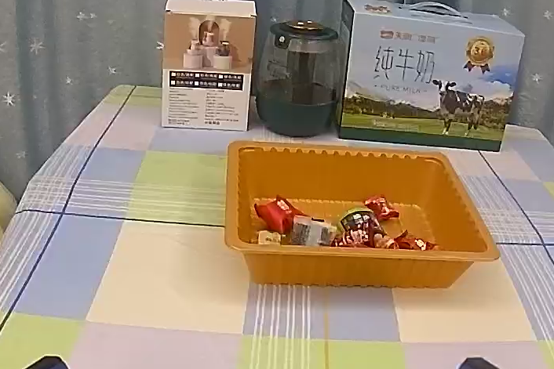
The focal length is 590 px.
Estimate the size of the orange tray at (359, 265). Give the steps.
Real size ≈ 27.8 cm
Opposite edges: (225, 211), (483, 220)
Size in the image = √((483 - 225)² + (220 - 211)²) = 258 px
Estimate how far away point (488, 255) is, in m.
0.556
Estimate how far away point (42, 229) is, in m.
0.643
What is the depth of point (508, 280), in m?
0.628
